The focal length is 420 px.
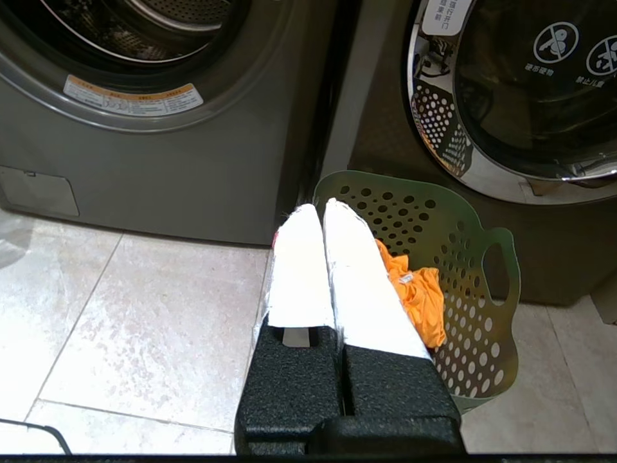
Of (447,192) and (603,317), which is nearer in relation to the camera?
(447,192)

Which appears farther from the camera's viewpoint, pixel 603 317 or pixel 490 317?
pixel 603 317

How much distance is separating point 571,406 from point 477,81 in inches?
26.42

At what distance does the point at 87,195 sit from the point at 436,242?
2.352 ft

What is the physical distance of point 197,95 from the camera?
0.71m

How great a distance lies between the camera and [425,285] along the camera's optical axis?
2.464 ft

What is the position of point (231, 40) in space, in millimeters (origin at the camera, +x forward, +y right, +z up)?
(665, -126, 310)

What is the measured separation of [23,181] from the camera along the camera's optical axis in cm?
82.8

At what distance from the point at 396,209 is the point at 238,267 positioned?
0.38m

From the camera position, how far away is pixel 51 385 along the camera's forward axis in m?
0.69

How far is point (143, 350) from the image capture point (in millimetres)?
759

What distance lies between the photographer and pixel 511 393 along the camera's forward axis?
33.33 inches

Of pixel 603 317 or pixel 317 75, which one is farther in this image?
pixel 603 317

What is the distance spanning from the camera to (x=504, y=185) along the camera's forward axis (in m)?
0.73

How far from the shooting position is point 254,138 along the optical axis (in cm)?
74.9

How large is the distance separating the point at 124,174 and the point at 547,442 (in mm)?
957

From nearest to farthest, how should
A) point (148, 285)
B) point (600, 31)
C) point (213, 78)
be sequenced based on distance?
1. point (600, 31)
2. point (213, 78)
3. point (148, 285)

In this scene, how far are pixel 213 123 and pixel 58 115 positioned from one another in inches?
10.82

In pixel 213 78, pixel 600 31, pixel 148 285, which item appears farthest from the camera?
pixel 148 285

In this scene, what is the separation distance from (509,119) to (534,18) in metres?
0.15

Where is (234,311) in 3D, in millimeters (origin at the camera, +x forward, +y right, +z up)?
(851, -154, -165)

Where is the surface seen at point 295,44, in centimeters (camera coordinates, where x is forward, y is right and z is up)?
(63.2, -2.0, 28.6)

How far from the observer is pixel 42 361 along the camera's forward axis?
0.71 m
